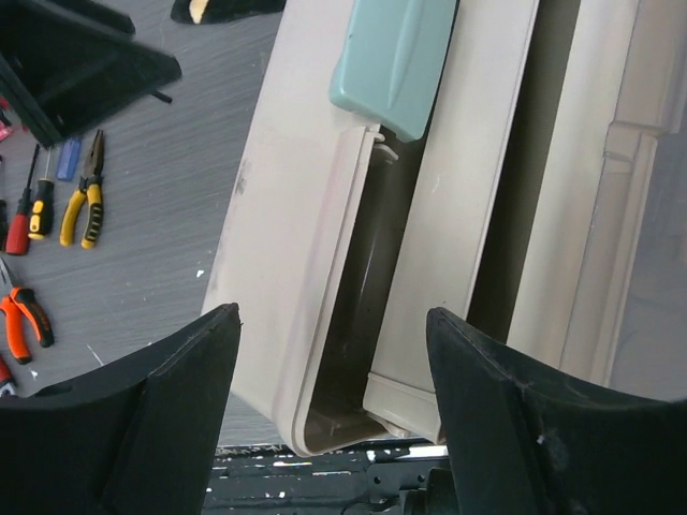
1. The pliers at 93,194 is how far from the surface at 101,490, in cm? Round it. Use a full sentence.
The straight-line distance between the surface at 101,490 and the pliers at 93,194 is 57 centimeters.
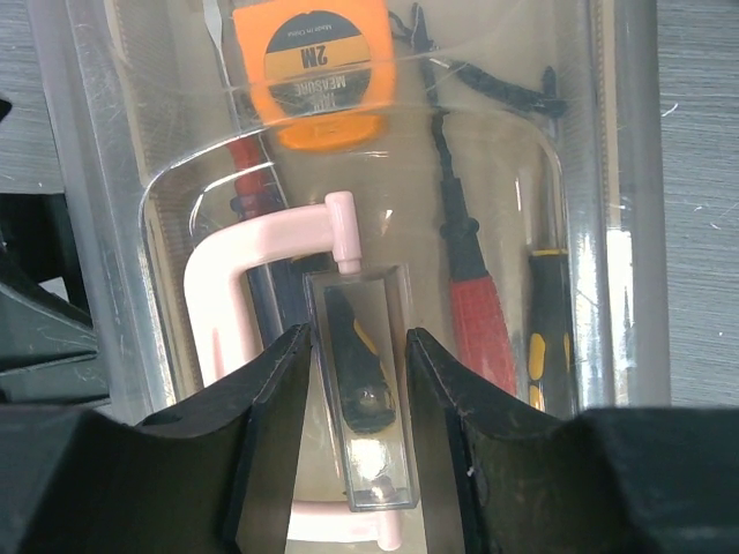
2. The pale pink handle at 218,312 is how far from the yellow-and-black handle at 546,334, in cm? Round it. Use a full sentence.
The straight-line distance between the yellow-and-black handle at 546,334 and the pale pink handle at 218,312 is 14 centimeters.
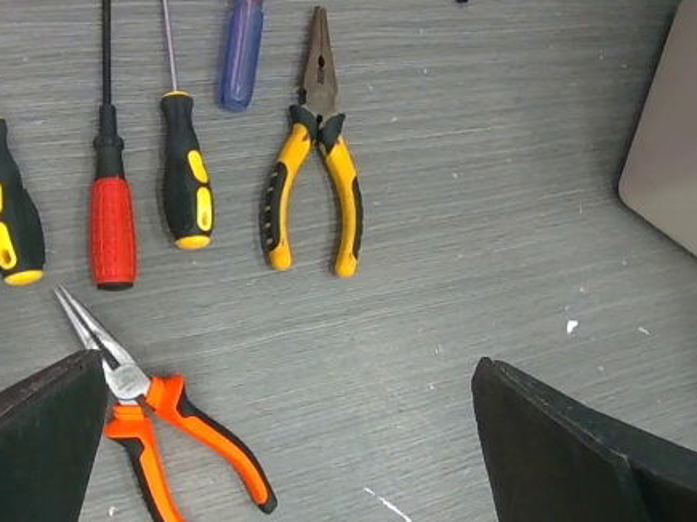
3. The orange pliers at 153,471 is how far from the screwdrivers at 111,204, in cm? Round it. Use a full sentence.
The straight-line distance between the screwdrivers at 111,204 and the orange pliers at 153,471 is 14 centimeters.
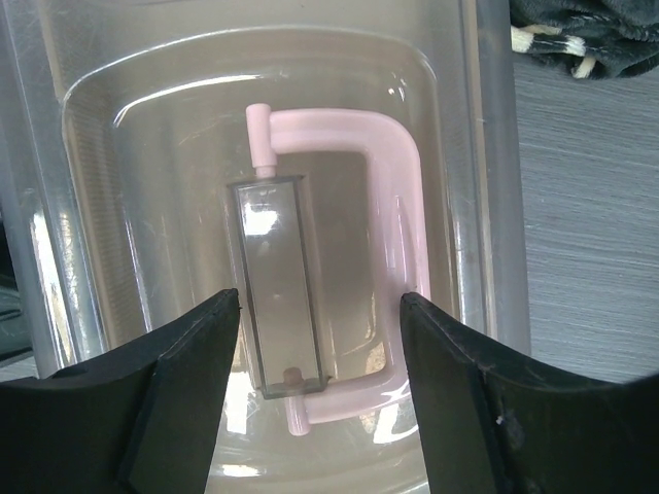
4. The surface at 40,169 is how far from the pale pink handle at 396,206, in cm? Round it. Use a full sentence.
The straight-line distance between the pale pink handle at 396,206 and the surface at 40,169 is 13 centimeters.
